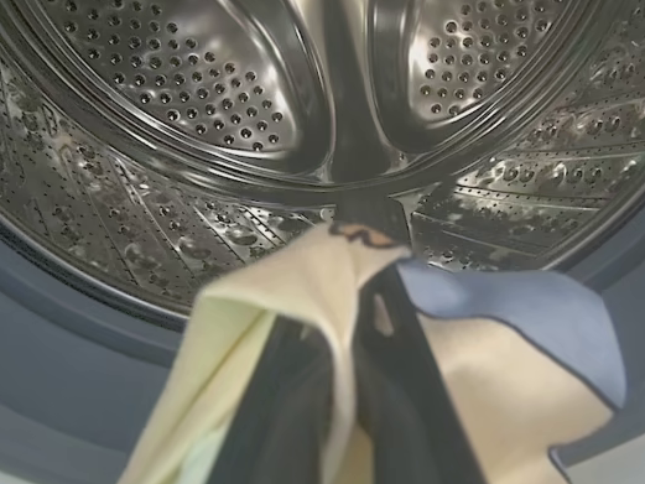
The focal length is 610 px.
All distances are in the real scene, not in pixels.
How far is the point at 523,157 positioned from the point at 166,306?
12.18 inches

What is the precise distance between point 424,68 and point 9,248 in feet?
1.119

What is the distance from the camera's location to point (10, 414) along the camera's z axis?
182mm

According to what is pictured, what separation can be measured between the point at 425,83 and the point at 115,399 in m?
0.349

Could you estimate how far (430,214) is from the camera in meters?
0.481

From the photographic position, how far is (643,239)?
0.243m

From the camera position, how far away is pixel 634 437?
0.224 metres

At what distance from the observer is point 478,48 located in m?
0.462

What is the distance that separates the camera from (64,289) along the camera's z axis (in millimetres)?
234

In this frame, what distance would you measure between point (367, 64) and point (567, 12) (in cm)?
16.2

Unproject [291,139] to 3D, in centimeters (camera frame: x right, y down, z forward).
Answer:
(-2.5, -8.4, 49.4)

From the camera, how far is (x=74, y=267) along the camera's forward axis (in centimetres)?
25.2

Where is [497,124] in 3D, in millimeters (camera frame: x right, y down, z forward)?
(145, -97, 487)

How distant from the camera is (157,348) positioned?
0.246m

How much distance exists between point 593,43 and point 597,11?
0.025m

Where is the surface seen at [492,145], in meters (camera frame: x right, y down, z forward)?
(0.140, -0.079, 0.487)

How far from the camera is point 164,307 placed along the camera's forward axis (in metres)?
0.272
